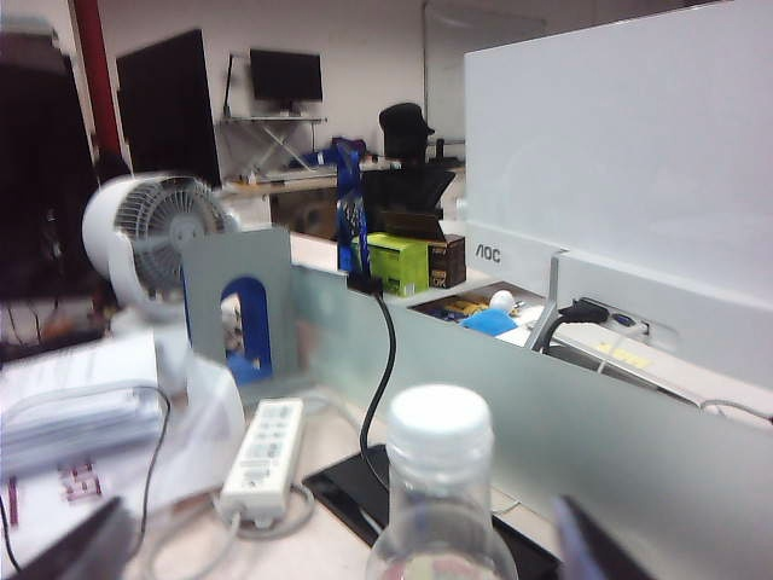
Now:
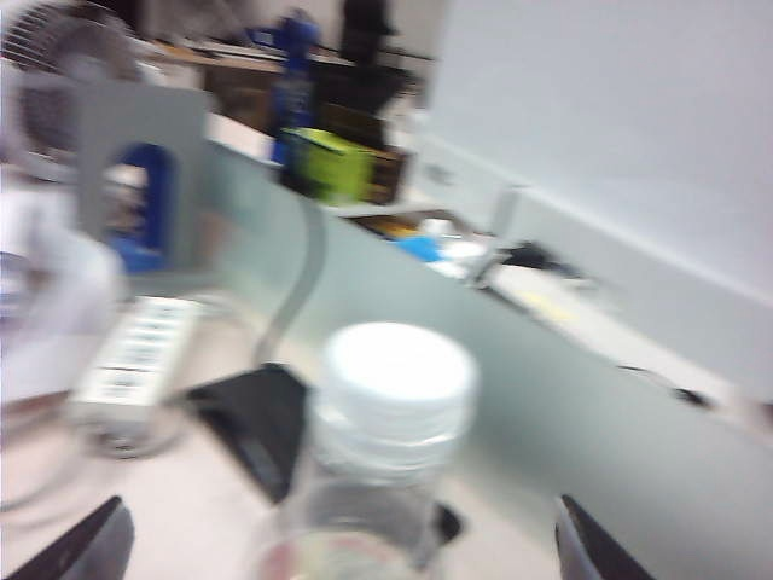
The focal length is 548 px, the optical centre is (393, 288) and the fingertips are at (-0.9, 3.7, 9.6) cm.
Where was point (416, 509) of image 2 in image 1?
[478, 519]
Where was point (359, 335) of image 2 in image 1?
[410, 395]
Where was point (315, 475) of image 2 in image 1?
[404, 505]
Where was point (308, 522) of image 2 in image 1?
[406, 549]
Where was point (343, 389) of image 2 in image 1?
[398, 428]
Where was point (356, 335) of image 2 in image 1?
[409, 395]
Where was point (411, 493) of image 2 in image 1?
[469, 505]
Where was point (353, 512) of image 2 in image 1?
[439, 536]
